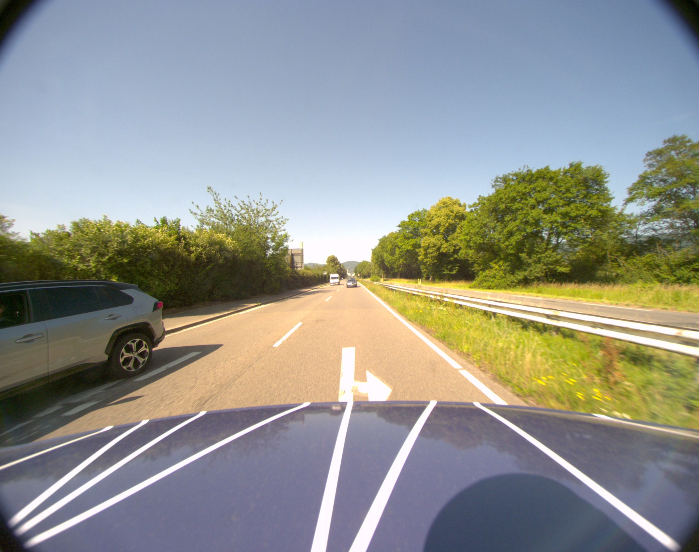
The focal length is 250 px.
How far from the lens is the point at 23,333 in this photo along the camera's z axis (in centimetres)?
318

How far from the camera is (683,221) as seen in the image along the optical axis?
20187mm

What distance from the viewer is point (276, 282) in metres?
24.6

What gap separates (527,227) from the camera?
22401 mm

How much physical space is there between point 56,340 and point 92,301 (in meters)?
0.83

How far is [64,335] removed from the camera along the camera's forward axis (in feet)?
10.7

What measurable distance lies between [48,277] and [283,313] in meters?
7.87

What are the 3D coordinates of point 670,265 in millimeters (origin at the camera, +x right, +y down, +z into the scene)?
(27396, -1180, 21028)

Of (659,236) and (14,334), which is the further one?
(659,236)

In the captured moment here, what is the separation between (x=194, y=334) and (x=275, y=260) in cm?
1727

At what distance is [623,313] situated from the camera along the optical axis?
14813mm

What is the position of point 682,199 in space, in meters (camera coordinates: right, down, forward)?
(25.46, -6.08, 18.86)

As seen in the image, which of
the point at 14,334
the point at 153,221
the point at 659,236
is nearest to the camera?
the point at 14,334

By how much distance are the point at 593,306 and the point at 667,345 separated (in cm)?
1189

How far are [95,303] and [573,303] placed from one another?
82.1 feet

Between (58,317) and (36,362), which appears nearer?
(36,362)

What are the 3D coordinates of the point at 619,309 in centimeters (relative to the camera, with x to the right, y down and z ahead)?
(1654, 189, 1509)

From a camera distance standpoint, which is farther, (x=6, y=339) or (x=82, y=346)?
(x=82, y=346)

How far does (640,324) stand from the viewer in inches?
444

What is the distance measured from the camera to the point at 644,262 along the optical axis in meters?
24.3

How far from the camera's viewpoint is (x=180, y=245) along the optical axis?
1374 cm

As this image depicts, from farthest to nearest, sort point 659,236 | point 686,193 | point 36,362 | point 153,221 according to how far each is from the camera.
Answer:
1. point 659,236
2. point 686,193
3. point 153,221
4. point 36,362

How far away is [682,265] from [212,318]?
35329 millimetres
